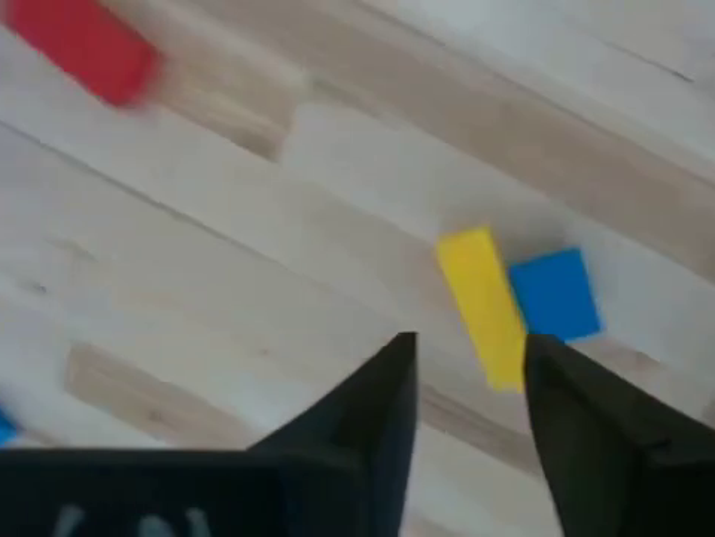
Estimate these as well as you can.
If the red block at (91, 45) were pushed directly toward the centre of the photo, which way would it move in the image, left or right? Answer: right
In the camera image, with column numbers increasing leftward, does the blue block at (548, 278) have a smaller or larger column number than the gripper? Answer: smaller
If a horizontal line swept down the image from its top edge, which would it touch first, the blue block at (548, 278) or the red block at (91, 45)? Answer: the red block
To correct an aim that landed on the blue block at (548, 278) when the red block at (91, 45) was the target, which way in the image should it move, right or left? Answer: left
